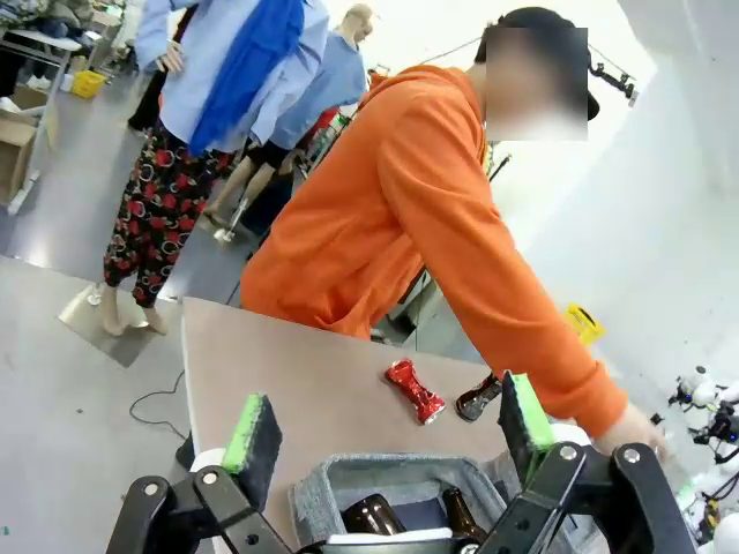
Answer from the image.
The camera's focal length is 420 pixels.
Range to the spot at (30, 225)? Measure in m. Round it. 1.4
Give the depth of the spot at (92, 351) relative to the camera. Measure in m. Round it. 1.2
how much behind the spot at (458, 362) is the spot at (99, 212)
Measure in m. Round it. 0.8
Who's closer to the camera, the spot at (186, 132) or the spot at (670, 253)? spot at (186, 132)
